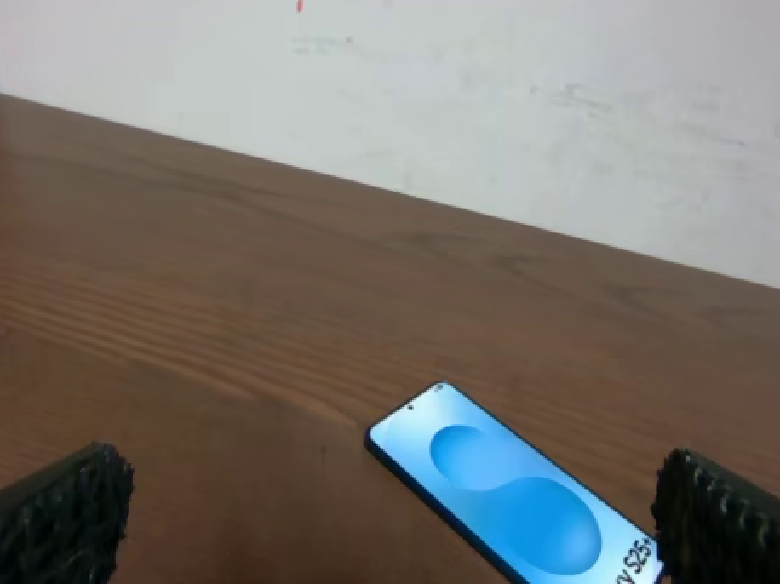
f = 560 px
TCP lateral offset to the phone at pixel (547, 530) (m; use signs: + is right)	0.076
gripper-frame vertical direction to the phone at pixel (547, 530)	down
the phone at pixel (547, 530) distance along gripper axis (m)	0.125
